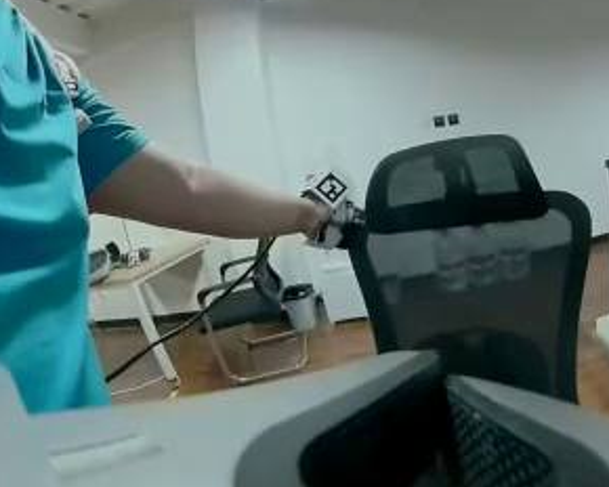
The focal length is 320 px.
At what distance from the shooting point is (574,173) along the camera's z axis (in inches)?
82.10

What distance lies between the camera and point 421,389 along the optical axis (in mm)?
96

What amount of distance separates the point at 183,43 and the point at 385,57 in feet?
6.68

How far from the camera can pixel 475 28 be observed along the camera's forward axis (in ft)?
6.83

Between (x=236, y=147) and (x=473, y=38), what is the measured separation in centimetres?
234.8

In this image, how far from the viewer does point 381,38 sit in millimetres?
2401

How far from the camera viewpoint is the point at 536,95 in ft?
6.68

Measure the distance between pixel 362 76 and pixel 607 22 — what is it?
244.9 centimetres

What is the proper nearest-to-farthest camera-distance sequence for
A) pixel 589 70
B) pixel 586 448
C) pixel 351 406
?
1. pixel 586 448
2. pixel 351 406
3. pixel 589 70

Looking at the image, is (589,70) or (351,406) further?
(589,70)

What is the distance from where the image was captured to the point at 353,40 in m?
2.49

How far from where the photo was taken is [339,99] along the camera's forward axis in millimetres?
2665

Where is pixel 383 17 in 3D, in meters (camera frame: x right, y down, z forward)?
(0.538, -1.961, 2.346)

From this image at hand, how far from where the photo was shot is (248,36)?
106.86 inches

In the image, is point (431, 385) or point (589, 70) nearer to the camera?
point (431, 385)

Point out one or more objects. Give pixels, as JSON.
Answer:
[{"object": "chair", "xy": [469, 265]}]

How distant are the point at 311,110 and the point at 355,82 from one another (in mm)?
462

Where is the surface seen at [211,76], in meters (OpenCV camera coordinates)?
(-0.957, -1.488, 2.917)
